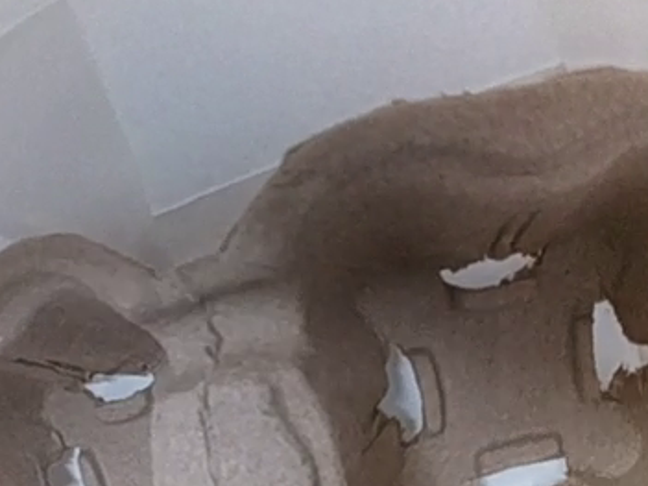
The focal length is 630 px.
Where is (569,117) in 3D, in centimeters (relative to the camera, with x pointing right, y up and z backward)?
(3.9, 2.0, -9.4)

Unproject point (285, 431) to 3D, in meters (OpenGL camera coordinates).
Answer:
(-0.006, -0.027, -0.087)

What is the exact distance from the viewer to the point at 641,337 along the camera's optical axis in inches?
4.24

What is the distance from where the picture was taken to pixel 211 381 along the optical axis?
89 millimetres

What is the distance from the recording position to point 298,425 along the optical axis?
0.287 ft

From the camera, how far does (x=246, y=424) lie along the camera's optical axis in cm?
8.7

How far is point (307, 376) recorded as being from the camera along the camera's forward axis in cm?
8.9

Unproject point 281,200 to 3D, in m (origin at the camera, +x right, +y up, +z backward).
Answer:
(-0.006, 0.006, -0.095)

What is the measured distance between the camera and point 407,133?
0.095 meters

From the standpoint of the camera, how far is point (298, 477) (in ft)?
0.283

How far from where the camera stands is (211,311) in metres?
0.095

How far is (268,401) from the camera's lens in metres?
0.088
